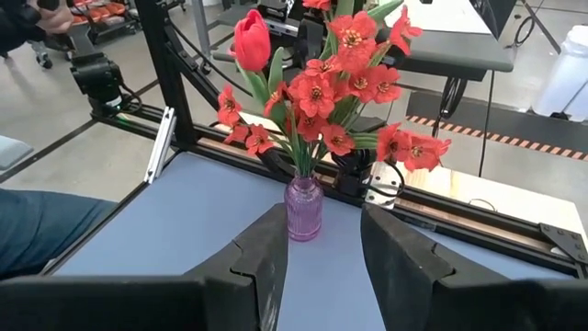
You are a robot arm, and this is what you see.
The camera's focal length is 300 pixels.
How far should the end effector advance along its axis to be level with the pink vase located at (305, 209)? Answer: 0.294 meters
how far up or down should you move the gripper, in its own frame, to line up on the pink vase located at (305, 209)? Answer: 0.157 meters down
